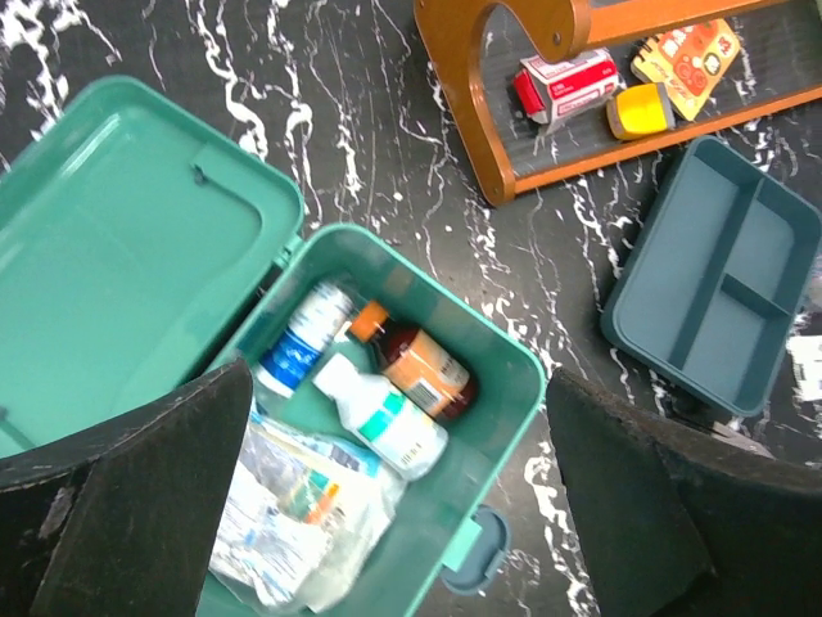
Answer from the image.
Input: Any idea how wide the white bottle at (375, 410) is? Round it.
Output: 0.04 metres.
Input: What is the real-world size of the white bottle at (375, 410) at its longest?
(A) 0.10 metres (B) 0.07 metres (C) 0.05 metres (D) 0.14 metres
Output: A
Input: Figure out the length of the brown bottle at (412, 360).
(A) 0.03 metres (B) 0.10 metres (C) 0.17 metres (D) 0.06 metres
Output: B
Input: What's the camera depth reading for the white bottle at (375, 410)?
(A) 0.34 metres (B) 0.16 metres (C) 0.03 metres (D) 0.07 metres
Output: A
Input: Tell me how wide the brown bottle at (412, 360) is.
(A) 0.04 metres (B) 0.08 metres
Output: A
